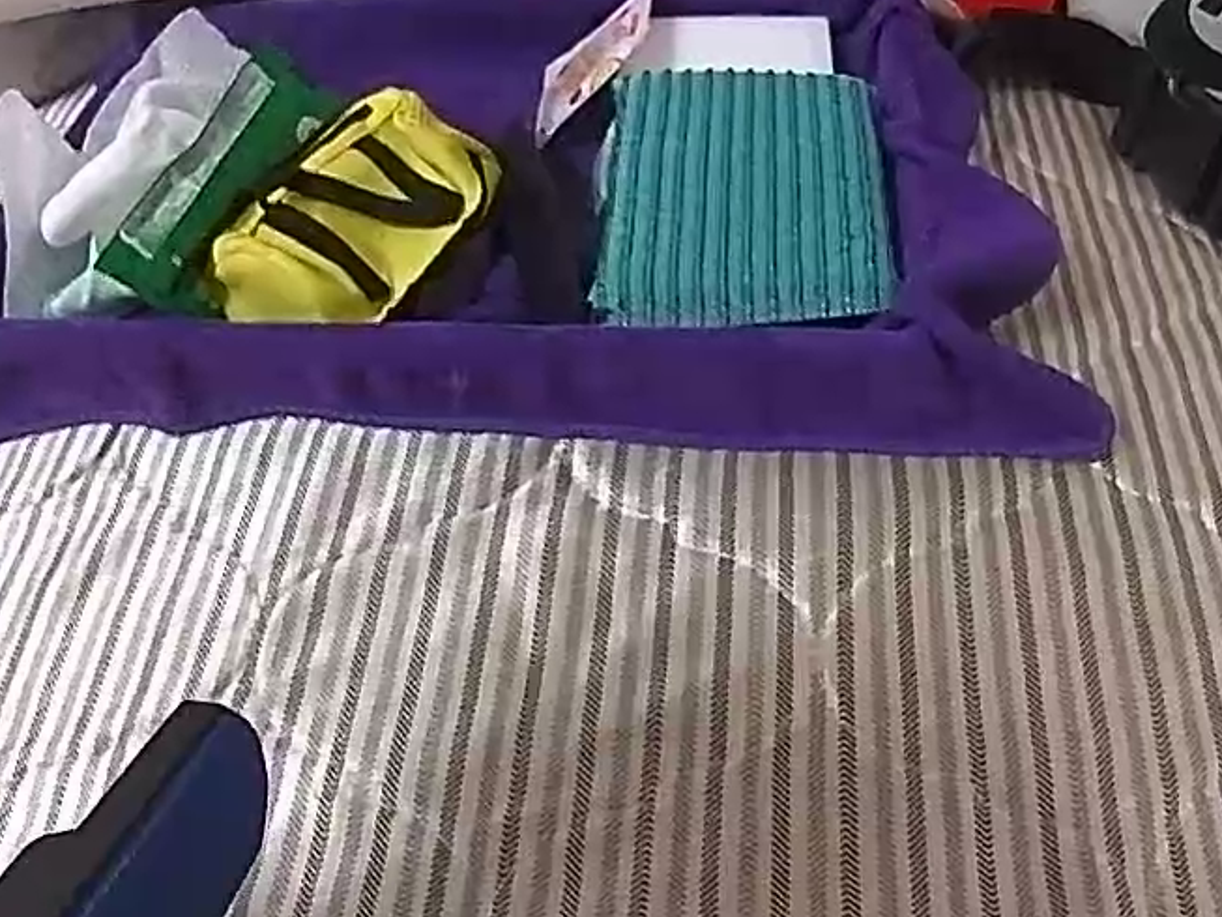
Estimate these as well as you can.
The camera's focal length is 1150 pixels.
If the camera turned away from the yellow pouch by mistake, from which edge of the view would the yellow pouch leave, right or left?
left
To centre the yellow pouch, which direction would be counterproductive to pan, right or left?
right
